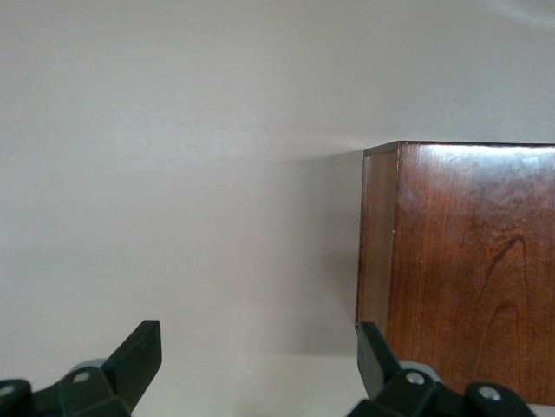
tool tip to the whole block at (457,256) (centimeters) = 35.4
